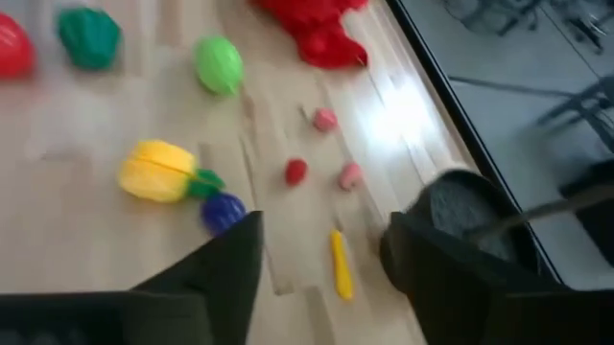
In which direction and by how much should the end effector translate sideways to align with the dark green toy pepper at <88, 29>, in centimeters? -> 20.3 cm left
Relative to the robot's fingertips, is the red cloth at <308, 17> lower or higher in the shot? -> higher
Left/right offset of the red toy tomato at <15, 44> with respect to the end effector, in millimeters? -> 242 mm left
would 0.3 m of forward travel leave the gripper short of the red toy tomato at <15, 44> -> no
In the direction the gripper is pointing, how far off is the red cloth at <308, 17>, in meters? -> 0.355 m
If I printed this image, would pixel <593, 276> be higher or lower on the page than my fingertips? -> lower
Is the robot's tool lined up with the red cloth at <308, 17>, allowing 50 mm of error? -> no
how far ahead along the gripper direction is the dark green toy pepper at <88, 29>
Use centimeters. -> 20.4 cm
